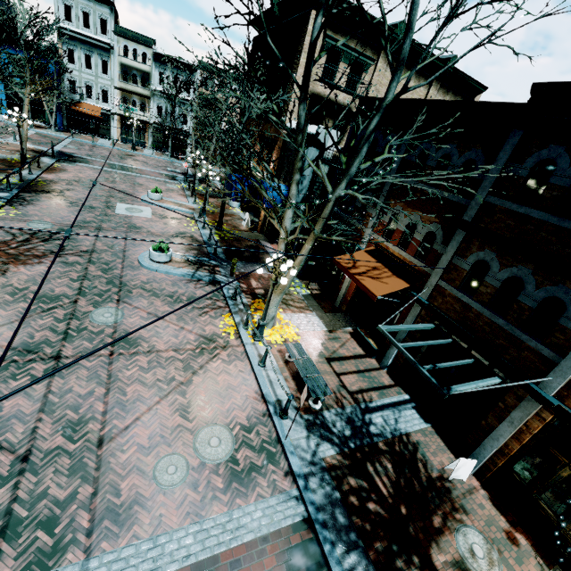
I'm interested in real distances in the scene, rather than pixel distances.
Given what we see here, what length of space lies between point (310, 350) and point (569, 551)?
320 inches

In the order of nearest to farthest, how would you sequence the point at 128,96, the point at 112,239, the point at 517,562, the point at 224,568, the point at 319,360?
the point at 224,568 < the point at 517,562 < the point at 319,360 < the point at 112,239 < the point at 128,96

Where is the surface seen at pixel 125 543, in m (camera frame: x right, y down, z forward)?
(-2.93, 4.72, 5.22)

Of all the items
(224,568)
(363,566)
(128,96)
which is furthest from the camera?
(128,96)

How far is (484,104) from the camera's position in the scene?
853 cm

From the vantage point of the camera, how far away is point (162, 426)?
7254 millimetres

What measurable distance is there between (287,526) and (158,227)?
54.9ft

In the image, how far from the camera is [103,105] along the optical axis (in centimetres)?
3541

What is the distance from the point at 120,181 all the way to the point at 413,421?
26.5 m

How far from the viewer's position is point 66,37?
3144cm

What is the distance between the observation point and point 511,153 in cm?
766

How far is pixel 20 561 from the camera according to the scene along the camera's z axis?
470cm

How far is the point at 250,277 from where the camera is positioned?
15.2 m

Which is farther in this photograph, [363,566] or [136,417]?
[136,417]

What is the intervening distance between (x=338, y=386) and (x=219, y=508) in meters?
5.22

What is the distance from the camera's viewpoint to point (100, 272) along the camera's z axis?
39.8ft

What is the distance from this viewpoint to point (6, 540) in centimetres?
487

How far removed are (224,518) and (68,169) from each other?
89.8 ft

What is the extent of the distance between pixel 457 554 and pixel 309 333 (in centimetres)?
761

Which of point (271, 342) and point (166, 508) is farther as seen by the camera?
point (271, 342)

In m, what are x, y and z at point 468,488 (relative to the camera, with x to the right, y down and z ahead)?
(5.10, 5.65, 7.94)

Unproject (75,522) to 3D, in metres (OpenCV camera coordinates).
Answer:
(-3.89, 4.39, 5.29)

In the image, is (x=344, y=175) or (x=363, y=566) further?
(x=344, y=175)
